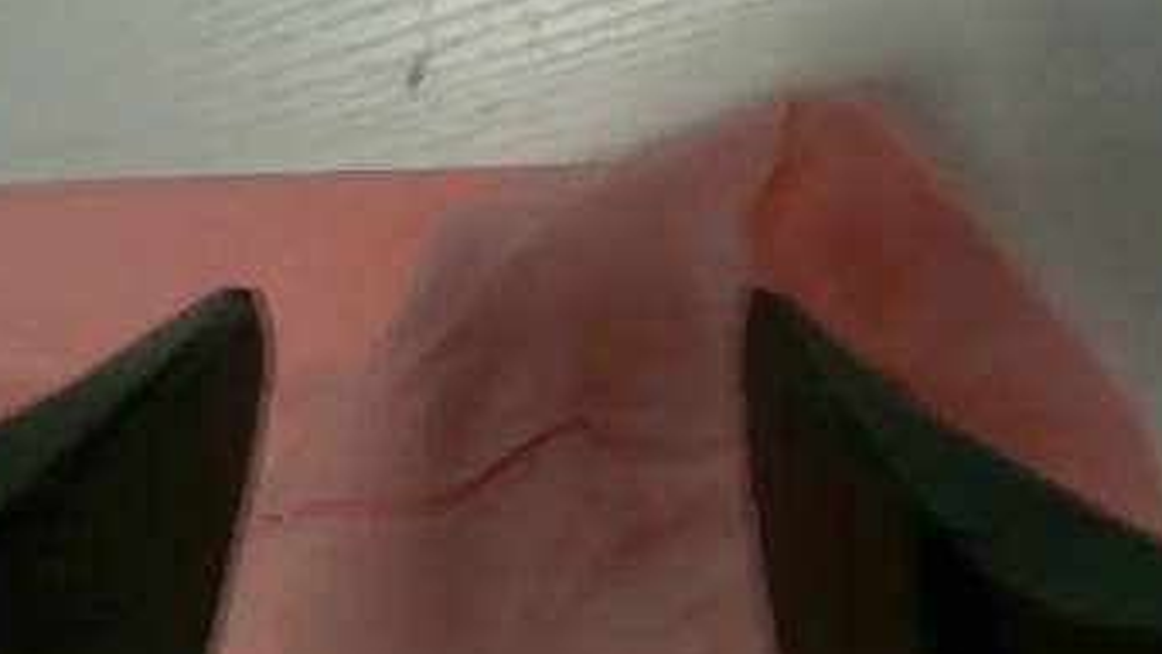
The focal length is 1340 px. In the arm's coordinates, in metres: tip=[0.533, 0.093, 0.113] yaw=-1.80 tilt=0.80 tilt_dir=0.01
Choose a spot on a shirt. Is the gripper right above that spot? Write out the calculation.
Shirt: pixel (557, 533)
Where the gripper would land: (624, 226)
Error right in the picture ≈ -0.012 m
Error up in the picture ≈ -0.056 m
Picture right, in the arm's axes = (cos(yaw), sin(yaw)) = (cos(-1.80), sin(-1.80)) = (-0.227, -0.974)
Picture up, in the arm's axes = (-sin(yaw), cos(yaw)) = (0.974, -0.227)
Move = error right × picture right + error up × picture up = -0.012 × (-0.227, -0.974) + (-0.056) × (0.974, -0.227) = (-0.052, 0.024) m
Target = tip + move = (0.533, 0.093) + (-0.052, 0.024) = (0.481, 0.117) m
Length of the move = √((-0.052)² + 0.024²) = 0.057 m
Lined up (within 0.02 m)? 0.057 ≥ 0.02, so no
